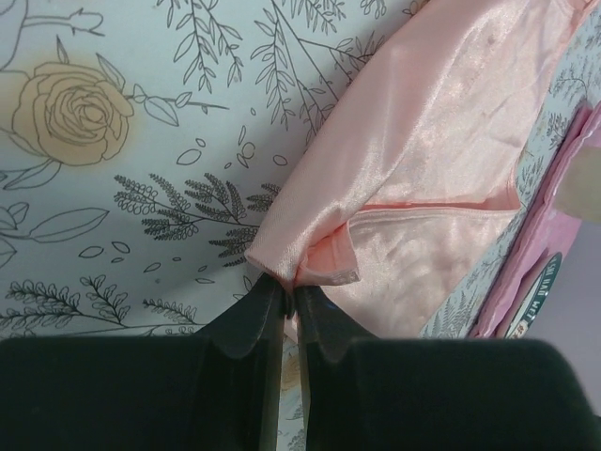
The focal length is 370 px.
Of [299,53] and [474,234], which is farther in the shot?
[474,234]

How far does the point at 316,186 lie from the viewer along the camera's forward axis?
4.91 inches

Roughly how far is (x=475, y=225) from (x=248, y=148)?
203 millimetres

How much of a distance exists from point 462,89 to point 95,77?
175mm

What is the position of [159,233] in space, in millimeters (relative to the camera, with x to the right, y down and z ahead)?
(-45, 2, 124)

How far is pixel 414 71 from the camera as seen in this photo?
0.148m

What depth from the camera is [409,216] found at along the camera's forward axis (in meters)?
0.213

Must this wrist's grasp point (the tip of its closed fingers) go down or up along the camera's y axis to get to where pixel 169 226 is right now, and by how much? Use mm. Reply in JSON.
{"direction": "up", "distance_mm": 19}

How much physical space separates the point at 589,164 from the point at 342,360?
0.498 meters

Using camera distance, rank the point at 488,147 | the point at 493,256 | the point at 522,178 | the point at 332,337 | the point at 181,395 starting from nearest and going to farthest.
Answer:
the point at 181,395, the point at 332,337, the point at 488,147, the point at 522,178, the point at 493,256

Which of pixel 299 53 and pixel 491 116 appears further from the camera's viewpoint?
pixel 491 116

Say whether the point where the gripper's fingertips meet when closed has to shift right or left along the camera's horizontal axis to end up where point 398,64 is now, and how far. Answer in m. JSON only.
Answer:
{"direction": "right", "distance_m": 0.043}

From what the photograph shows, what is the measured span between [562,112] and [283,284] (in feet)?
1.306

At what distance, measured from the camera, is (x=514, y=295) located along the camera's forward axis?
0.471 m

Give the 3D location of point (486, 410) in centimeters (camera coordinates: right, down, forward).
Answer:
(1.6, 1.5, 3.0)

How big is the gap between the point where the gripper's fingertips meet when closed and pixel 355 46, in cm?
9.7

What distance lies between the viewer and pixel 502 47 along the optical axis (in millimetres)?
209

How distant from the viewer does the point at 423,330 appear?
34.8 centimetres

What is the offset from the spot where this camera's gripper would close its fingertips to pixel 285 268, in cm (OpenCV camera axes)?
(-0.1, -0.6, -3.5)

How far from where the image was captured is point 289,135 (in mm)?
145

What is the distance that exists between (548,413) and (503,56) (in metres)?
0.243

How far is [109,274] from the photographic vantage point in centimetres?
11.8

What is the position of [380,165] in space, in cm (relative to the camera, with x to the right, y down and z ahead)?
(3.7, -2.6, 15.4)

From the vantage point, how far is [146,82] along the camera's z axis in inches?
4.06

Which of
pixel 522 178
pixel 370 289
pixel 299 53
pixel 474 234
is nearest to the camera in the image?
pixel 299 53

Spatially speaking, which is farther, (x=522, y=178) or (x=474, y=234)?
(x=522, y=178)

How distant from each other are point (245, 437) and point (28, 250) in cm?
7.8
